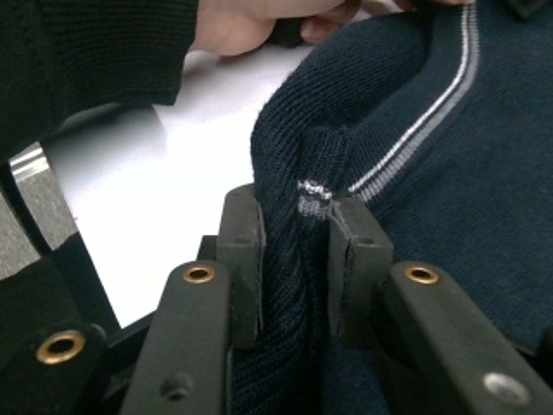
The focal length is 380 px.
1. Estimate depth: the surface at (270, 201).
0.102 meters.
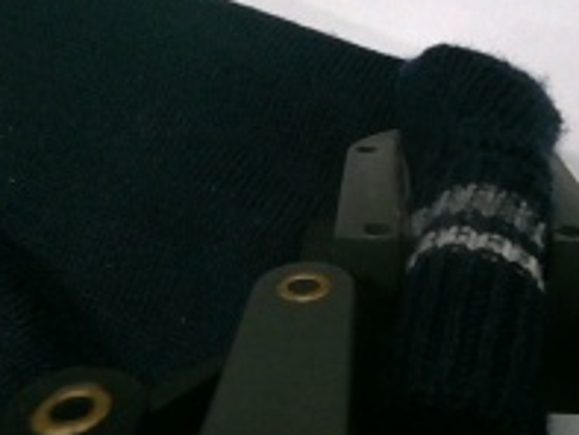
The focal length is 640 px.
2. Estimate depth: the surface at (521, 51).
0.129 meters.
